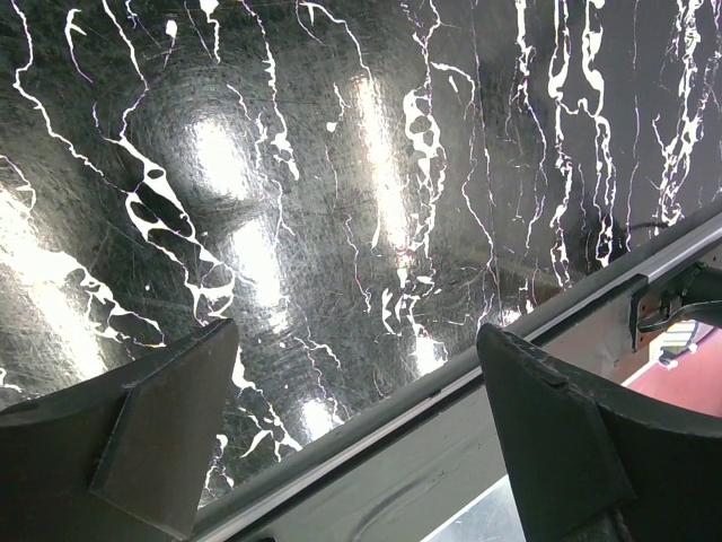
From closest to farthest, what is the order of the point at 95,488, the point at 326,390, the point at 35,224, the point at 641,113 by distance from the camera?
1. the point at 95,488
2. the point at 35,224
3. the point at 326,390
4. the point at 641,113

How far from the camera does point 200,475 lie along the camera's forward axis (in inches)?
4.52

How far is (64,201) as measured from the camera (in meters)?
0.196

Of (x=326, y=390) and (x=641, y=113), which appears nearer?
(x=326, y=390)

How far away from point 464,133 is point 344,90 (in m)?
0.093

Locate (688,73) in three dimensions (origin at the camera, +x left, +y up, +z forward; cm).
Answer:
(-30.3, 18.7, 40.4)

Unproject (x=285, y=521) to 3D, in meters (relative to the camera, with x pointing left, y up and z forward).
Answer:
(0.055, -0.175, 0.311)

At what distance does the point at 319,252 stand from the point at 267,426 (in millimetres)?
118

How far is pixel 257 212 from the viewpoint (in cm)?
24.1

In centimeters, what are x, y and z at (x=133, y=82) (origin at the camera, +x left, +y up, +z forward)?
(10.3, 8.7, 19.7)

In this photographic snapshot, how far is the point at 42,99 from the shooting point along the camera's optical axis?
7.19 inches

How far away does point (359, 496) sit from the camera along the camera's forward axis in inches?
13.36

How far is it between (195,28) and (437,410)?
30.9cm

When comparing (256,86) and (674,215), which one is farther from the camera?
(674,215)

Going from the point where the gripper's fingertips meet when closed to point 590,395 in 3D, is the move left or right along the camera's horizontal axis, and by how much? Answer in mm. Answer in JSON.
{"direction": "right", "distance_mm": 46}

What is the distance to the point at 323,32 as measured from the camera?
0.231 m

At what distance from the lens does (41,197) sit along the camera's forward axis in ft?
0.627

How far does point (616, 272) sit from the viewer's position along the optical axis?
0.444 metres

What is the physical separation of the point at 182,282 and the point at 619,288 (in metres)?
0.425

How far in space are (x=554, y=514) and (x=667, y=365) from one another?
1.868ft

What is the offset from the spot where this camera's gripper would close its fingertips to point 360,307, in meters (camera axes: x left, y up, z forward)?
(0.000, -0.002, 0.144)

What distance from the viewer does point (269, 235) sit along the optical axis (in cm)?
24.8

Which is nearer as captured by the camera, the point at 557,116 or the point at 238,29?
the point at 238,29

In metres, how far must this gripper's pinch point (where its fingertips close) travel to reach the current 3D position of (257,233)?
0.118

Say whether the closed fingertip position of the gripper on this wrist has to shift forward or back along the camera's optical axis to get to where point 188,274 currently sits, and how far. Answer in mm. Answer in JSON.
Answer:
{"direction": "forward", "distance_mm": 83}

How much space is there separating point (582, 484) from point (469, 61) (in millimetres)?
270

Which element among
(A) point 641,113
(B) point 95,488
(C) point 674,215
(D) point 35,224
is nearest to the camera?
(B) point 95,488
